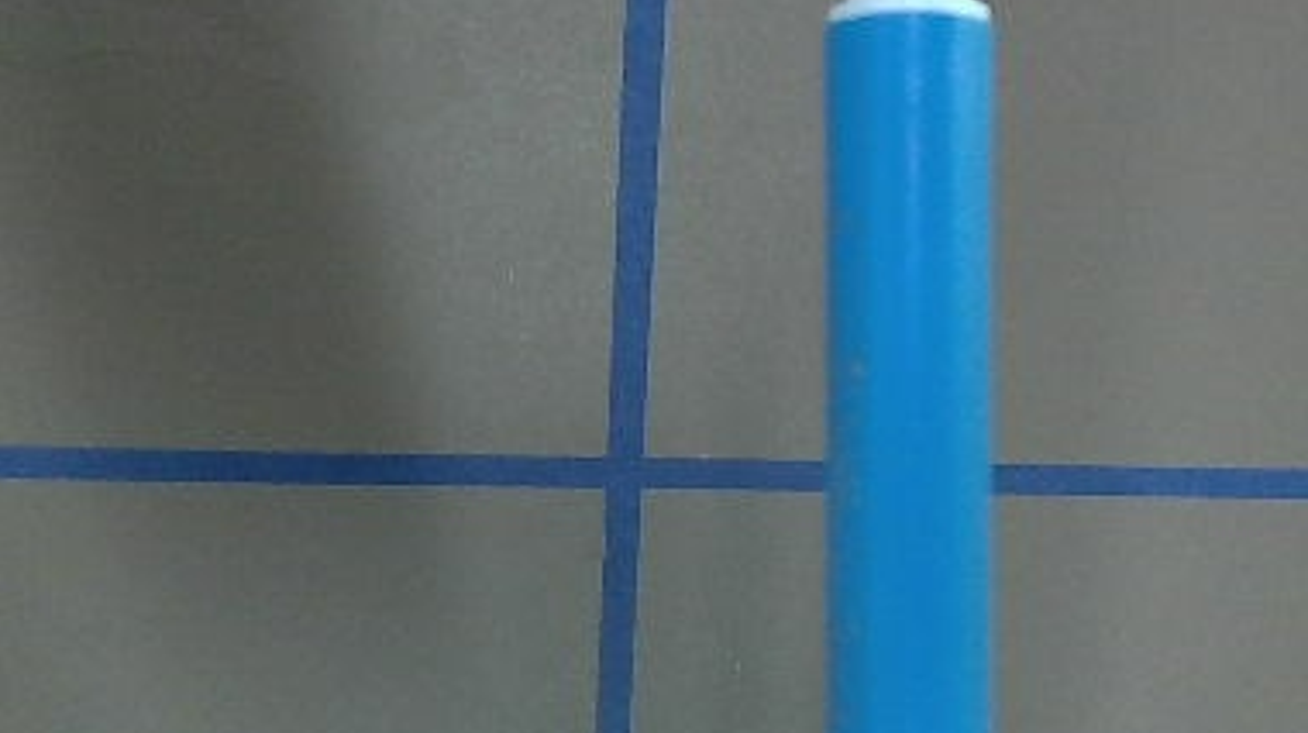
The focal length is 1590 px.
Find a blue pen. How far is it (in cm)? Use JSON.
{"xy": [910, 32], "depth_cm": 14.1}
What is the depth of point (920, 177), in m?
0.141
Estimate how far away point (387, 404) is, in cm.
42.8
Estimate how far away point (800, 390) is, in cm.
43.6
